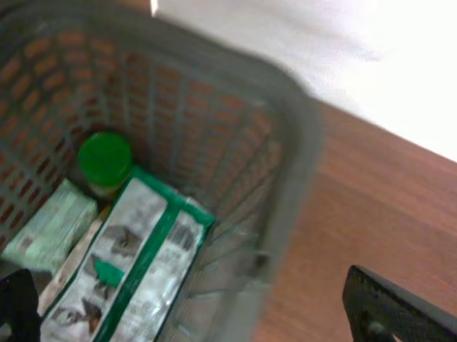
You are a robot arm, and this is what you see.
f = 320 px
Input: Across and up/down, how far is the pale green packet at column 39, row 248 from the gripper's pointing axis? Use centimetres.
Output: left by 19.3 cm / down by 18.5 cm
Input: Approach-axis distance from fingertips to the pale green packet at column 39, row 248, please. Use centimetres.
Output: approx. 24.3 cm
